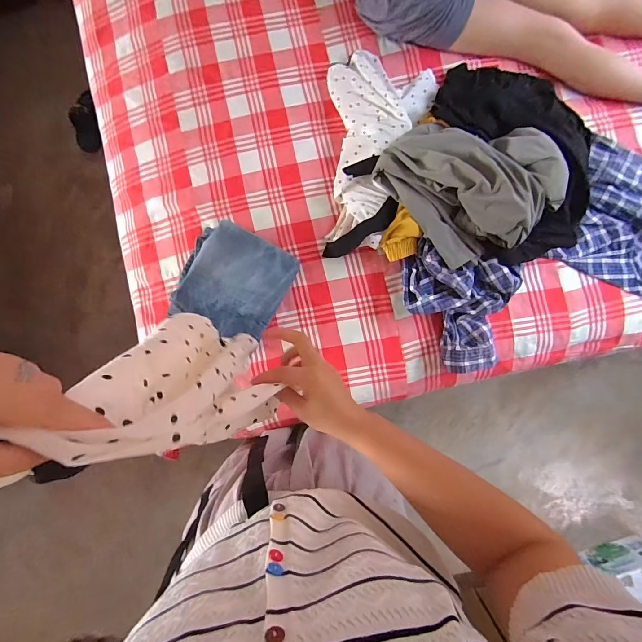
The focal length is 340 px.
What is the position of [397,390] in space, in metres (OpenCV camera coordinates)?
(0.194, 0.178, 0.880)

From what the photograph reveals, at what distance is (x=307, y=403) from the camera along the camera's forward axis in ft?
1.367

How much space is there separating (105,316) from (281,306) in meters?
0.916

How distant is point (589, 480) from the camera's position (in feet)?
4.458

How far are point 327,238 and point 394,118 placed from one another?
1.041ft

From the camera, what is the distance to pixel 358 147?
0.833 m

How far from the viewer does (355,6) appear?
0.883 m

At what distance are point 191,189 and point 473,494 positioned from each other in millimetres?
902

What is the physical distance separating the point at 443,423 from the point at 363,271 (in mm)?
894

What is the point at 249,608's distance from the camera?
240 mm

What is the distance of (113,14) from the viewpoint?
0.937 meters

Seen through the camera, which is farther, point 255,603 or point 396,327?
point 396,327

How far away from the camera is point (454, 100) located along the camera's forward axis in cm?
84.1

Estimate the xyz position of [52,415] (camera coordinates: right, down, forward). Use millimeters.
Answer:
(-142, 50, 182)

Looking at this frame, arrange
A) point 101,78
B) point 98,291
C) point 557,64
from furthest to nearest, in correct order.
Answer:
1. point 98,291
2. point 101,78
3. point 557,64

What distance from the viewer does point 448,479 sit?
37.4 centimetres

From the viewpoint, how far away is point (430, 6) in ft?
2.637

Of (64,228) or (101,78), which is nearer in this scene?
(101,78)

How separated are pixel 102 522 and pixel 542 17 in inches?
89.57

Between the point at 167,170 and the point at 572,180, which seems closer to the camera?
the point at 572,180

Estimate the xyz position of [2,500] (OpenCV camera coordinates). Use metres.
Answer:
(-1.366, 0.772, 1.480)

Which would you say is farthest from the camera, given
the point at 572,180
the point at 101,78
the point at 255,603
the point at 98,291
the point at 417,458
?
the point at 98,291

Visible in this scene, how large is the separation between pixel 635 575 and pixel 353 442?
1492 millimetres
